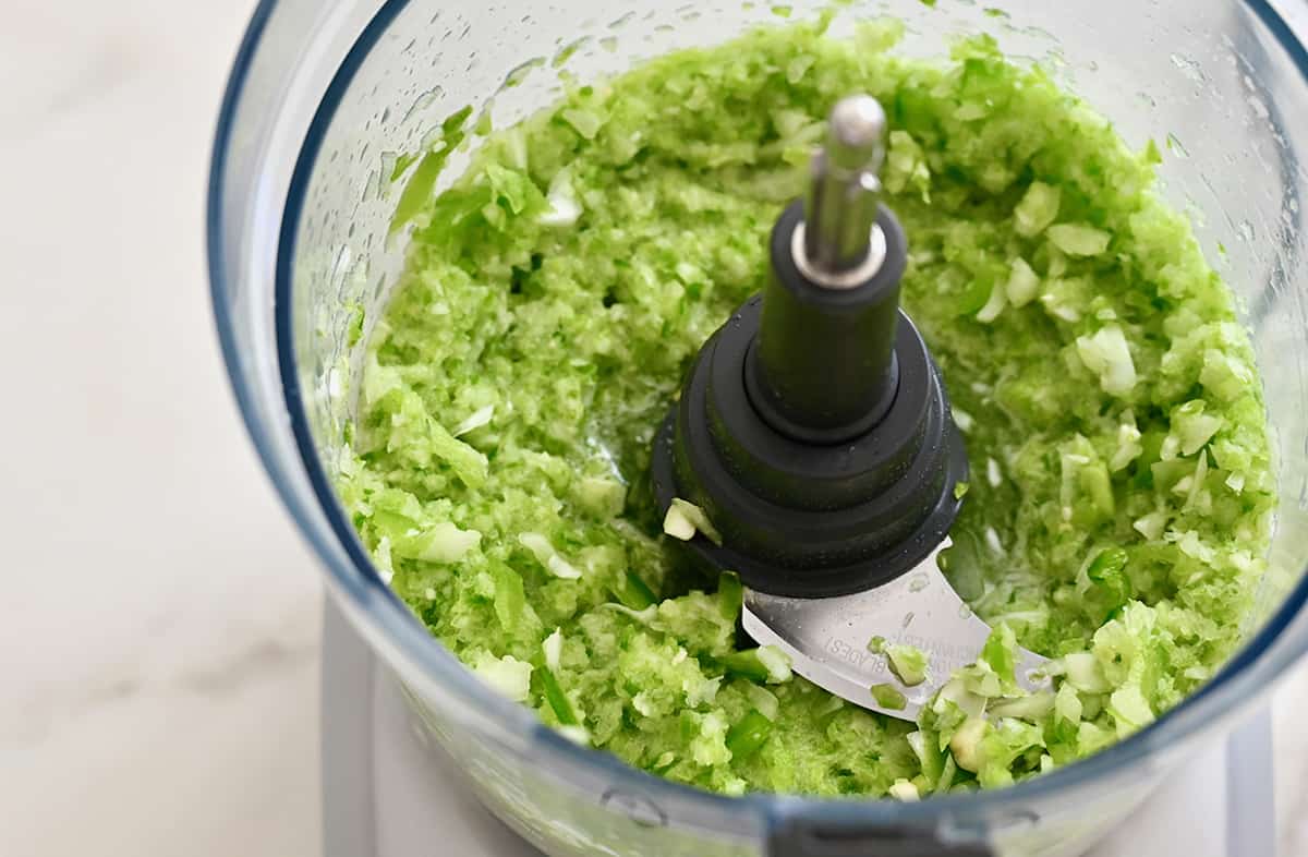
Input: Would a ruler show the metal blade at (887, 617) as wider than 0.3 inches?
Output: Yes.
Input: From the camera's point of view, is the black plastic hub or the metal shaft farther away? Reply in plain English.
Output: Of the metal shaft and the black plastic hub, the one with the larger depth is the black plastic hub.
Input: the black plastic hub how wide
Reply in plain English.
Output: From the image, the width of the black plastic hub is estimated at 1.9 inches.
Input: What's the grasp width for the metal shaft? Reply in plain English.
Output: For the metal shaft, the width is 0.4 inches.
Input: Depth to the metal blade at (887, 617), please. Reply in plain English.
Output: From the viewpoint of this photo, the metal blade at (887, 617) is 15.6 inches away.
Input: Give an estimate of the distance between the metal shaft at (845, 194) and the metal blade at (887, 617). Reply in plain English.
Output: The metal shaft at (845, 194) and the metal blade at (887, 617) sit about 4.3 inches from each other.
